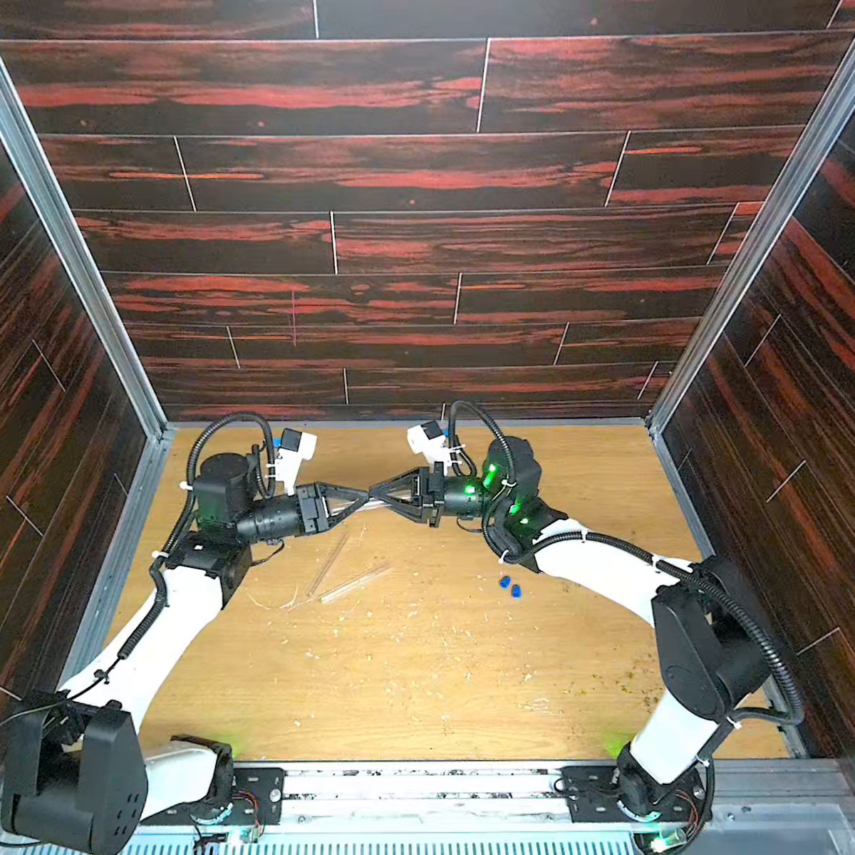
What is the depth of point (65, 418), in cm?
91.9
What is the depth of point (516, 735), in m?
0.808
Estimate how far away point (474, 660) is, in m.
0.878
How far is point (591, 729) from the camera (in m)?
0.811
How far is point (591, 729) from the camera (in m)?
0.811
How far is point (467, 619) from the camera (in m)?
0.924
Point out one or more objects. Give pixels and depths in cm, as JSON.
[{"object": "clear test tube", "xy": [382, 571], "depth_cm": 97.8}, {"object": "clear test tube", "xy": [341, 545], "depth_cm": 101.0}]
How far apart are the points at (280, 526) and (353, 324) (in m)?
0.510
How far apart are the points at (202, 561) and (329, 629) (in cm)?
38.1
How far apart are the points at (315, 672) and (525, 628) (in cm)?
36.8
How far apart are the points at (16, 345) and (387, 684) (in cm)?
78.2
